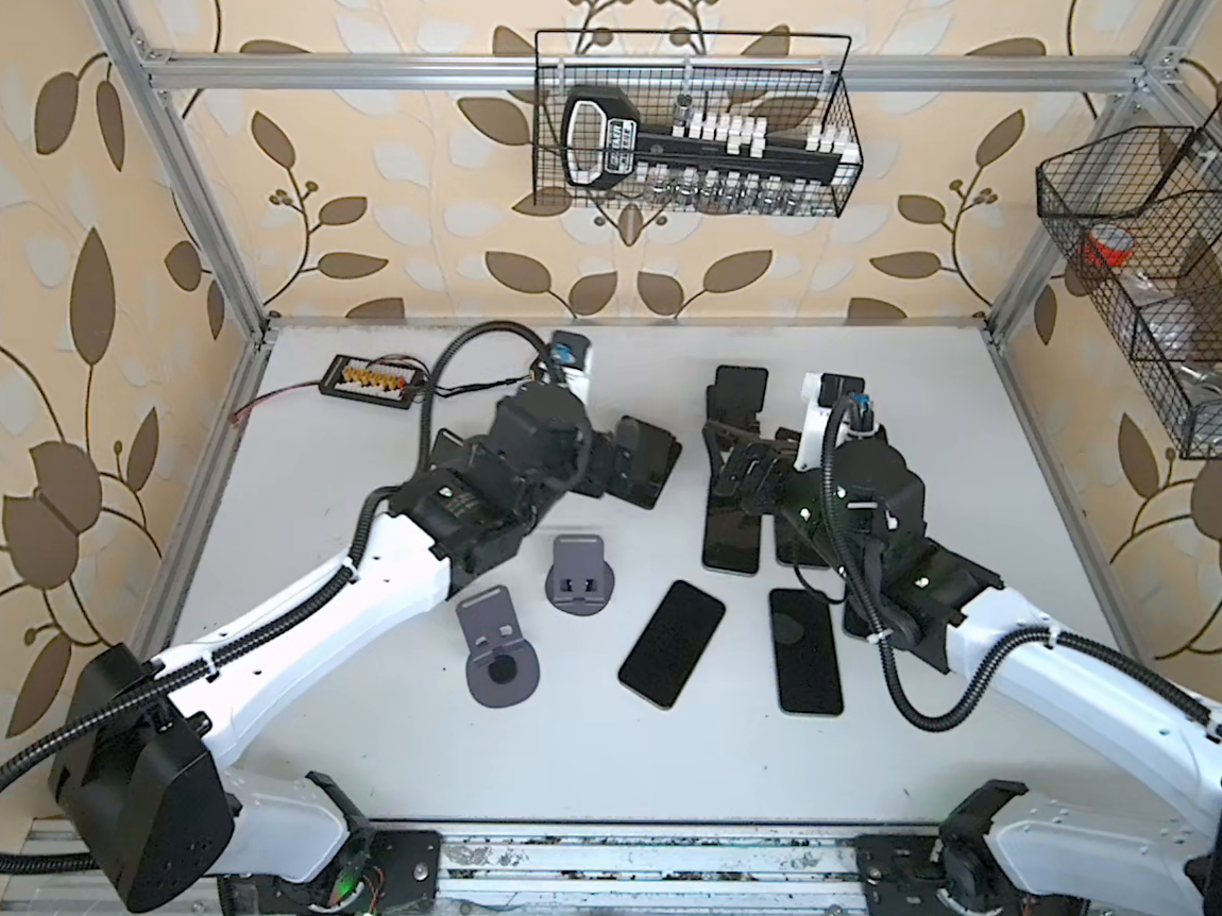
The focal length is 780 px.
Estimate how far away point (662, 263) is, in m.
1.18
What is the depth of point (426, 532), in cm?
53.6
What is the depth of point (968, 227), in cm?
112.4
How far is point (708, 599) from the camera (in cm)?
93.4
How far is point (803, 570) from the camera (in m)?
0.96
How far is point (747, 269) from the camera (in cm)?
119.4
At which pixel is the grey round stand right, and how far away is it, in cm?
(579, 581), 90.0 cm
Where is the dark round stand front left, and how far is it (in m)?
(503, 667), 0.877 m
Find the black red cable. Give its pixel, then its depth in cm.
(307, 384), 114.4 cm
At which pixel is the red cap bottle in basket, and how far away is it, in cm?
(1114, 246), 89.6 cm
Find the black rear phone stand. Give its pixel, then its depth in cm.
(734, 400), 104.3 cm
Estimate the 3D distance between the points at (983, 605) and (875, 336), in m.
0.72
